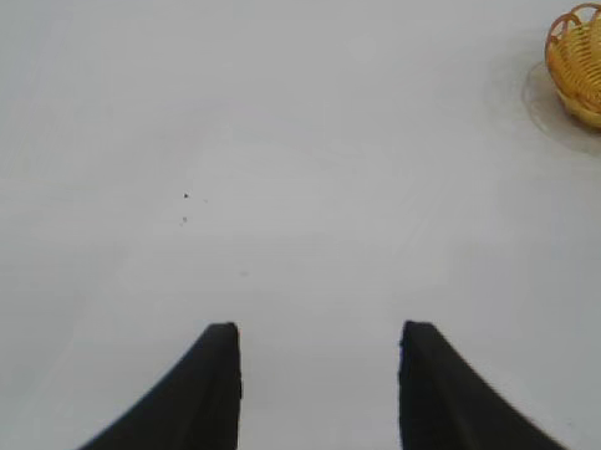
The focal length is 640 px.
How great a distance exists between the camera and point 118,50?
0.502 metres

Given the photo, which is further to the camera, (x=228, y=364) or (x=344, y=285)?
(x=344, y=285)

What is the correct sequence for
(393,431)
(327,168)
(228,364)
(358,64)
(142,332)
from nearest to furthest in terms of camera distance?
(228,364) < (393,431) < (142,332) < (327,168) < (358,64)

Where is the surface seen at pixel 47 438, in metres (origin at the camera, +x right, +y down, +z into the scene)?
(-0.127, 0.108, 0.331)

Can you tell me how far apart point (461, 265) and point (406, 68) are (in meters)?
0.176

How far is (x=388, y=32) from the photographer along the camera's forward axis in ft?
1.669

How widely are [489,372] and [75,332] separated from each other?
228mm

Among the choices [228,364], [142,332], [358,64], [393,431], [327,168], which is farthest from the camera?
[358,64]

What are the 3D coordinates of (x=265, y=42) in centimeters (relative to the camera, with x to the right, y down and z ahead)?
(-2.7, -14.2, 50.4)

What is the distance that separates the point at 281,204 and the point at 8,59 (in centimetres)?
25.3

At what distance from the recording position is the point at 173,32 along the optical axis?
1.683 ft

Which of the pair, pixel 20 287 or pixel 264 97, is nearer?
pixel 20 287

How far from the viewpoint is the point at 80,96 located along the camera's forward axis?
0.474 meters

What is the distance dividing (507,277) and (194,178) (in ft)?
0.680

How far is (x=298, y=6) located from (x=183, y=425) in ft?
1.610

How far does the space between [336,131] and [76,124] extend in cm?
18.2

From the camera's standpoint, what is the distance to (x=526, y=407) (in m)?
0.330

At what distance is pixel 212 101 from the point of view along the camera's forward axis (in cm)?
46.8

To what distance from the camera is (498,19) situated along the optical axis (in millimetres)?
516

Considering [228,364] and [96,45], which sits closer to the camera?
[228,364]

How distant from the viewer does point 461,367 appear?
3.96 inches

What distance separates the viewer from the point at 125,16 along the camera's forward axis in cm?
52.6

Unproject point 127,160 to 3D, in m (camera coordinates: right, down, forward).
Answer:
(-0.116, -0.043, 0.437)
